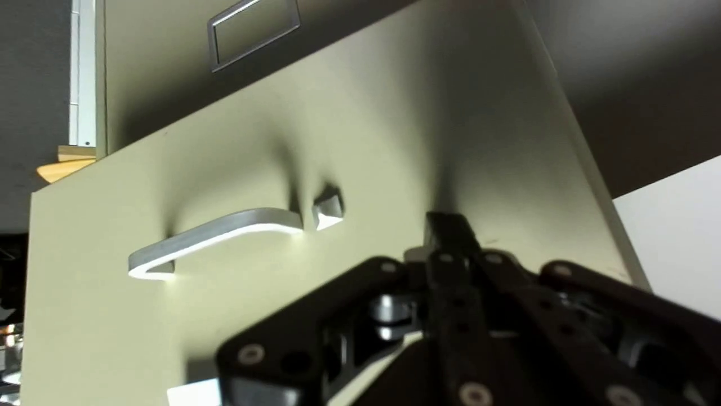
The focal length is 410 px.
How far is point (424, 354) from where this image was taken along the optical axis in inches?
3.49

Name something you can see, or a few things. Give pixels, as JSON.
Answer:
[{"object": "metal handle", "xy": [217, 237]}]

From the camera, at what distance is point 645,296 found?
108 millimetres

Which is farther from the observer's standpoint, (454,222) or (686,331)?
(454,222)

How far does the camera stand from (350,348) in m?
0.109

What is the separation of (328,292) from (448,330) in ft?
0.113

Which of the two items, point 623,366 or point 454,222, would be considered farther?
point 454,222

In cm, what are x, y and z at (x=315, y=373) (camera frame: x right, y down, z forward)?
(-1.0, 3.5, 8.7)

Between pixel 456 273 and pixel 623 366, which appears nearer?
pixel 623 366

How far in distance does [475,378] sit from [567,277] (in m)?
0.059

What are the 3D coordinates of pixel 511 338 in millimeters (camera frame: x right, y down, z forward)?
(35, 31, 96)

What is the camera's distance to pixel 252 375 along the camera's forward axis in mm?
81

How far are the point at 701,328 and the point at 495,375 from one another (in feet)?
0.194

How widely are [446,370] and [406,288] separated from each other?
46mm

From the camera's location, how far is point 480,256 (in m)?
0.130

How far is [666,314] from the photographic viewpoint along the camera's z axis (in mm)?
100

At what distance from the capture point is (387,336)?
12.3 centimetres

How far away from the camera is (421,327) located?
126mm
